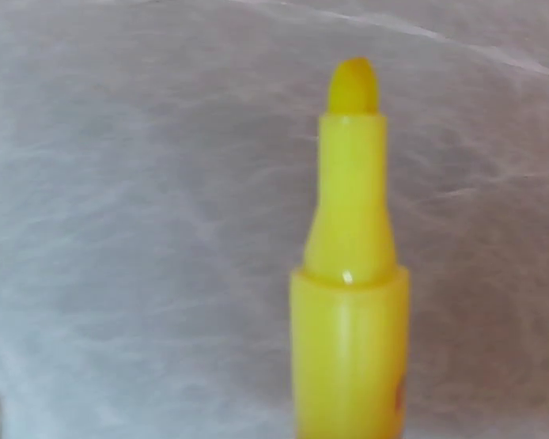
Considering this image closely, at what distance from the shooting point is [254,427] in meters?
0.165

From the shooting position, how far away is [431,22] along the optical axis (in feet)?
0.615

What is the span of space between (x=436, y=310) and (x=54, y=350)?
0.134m

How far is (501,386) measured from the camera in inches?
6.33

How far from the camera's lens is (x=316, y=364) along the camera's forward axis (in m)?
0.064

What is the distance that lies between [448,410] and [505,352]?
28 millimetres

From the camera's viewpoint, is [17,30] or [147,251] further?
[17,30]

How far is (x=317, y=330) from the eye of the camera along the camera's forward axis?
0.210 ft

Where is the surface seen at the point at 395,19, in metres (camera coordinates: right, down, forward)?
(0.045, -0.076, 0.189)

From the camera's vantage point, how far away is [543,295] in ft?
0.542

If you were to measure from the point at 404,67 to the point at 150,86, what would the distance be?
0.094 meters

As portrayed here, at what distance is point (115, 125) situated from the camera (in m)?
0.190

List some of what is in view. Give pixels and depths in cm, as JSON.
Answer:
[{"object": "yellow pen", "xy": [344, 265], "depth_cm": 6.2}]

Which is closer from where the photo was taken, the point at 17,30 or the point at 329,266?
the point at 329,266

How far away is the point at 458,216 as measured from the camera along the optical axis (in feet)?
0.567

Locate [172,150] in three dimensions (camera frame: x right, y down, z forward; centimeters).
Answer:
(-3.6, -2.4, 18.6)

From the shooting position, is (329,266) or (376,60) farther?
(376,60)

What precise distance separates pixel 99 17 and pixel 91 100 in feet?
0.124
